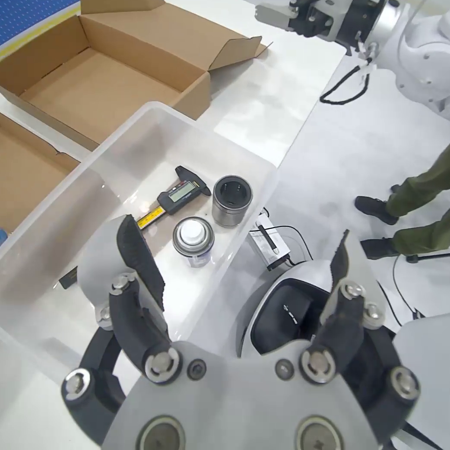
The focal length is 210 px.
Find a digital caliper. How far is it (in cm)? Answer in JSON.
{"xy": [176, 200], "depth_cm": 30.8}
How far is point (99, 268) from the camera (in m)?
0.088
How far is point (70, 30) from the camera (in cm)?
36.2
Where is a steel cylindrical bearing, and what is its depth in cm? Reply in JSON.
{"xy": [231, 202], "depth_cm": 28.5}
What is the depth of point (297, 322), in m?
0.749
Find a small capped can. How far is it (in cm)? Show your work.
Location: (192, 241)
Endpoints: (180, 253), (211, 226)
Size in pixels = √((211 - 180)² + (253 - 226)²) = 41 px
Physical size ≈ 4.1 cm
Depth = focal length · physical size / size in pixels = 210 · 4.1 / 41 = 21.0 cm
